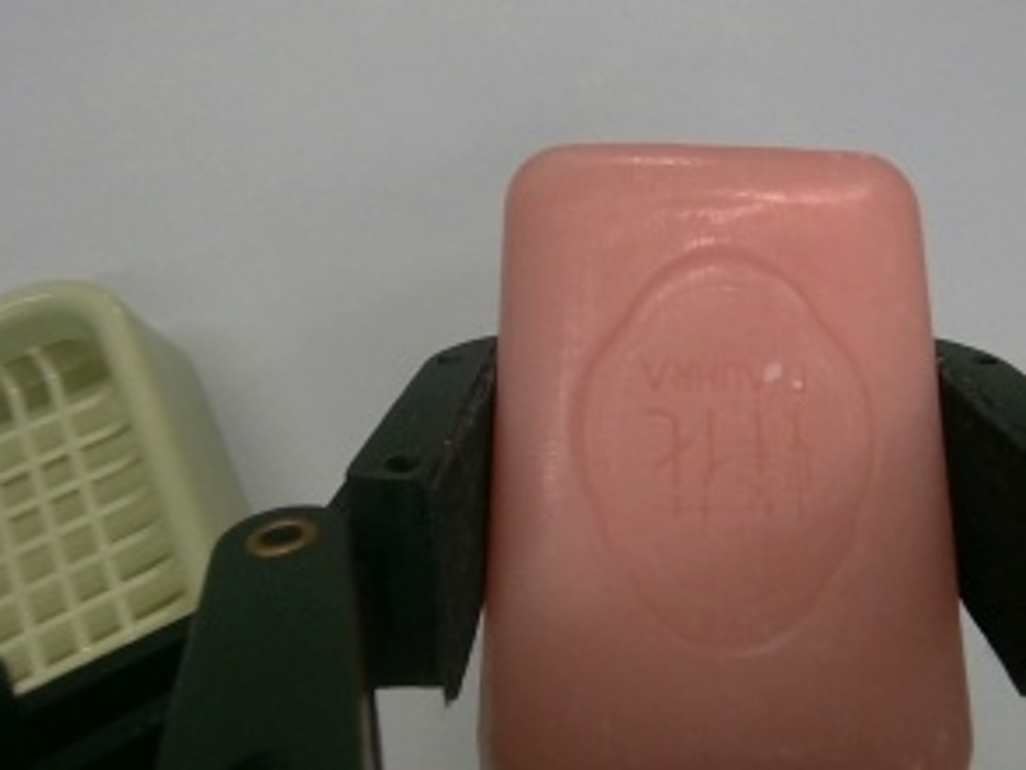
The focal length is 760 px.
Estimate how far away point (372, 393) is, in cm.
20.5
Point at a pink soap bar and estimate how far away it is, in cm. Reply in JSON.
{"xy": [723, 621], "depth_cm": 6.8}
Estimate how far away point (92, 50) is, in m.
0.256
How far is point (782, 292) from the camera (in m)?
0.075
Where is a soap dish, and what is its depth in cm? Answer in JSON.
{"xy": [61, 498], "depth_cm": 17.2}
